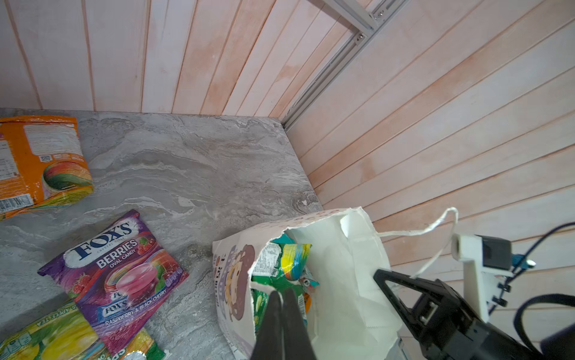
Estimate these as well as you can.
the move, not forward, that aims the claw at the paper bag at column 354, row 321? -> Right 0.107 metres, down 0.218 metres.
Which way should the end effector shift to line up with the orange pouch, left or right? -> Left.
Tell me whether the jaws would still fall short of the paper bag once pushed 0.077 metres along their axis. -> Yes.
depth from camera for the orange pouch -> 0.290 metres.
